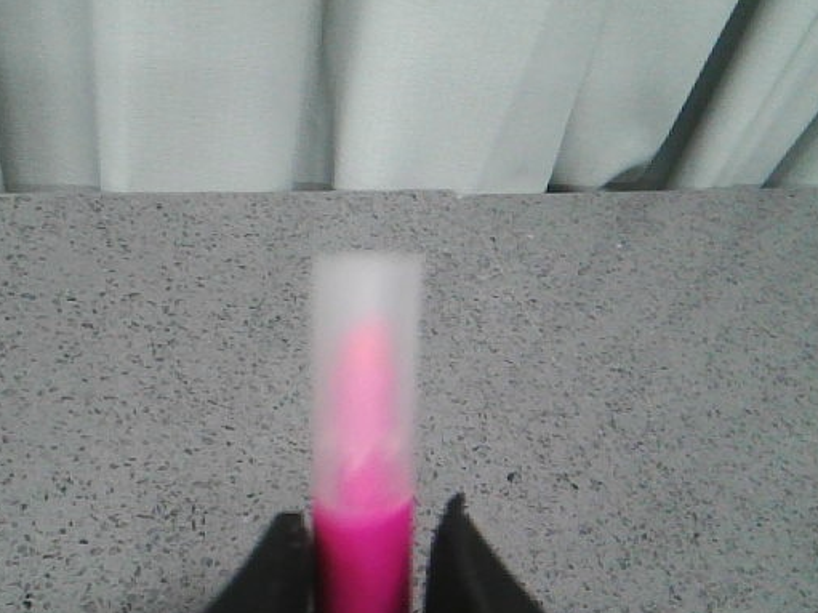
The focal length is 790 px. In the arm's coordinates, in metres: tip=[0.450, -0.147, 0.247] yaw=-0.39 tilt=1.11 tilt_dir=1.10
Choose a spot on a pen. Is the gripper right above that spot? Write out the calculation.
Pen: at (367, 524)
Spot straight below the gripper: (372, 570)
Offset right in the image ≈ -0.004 m
Offset up in the image ≈ -0.002 m
Image right, in the arm's axes = (cos(yaw), sin(yaw)) = (cos(-0.39), sin(-0.39)) = (0.925, -0.380)
Image up, in the arm's axes = (-sin(yaw), cos(yaw)) = (0.380, 0.925)
Move = offset right × image right + offset up × image up = -0.004 × (0.925, -0.380) + (-0.002) × (0.380, 0.925) = (-0.004, 0.000) m
New position = tip + move = (0.450, -0.147) + (-0.004, 0.000) = (0.446, -0.147) m
Distance to move = √((-0.004)² + 0.000²) = 0.004 m
Lined up (within 0.02 m)? 0.004 < 0.02, so yes
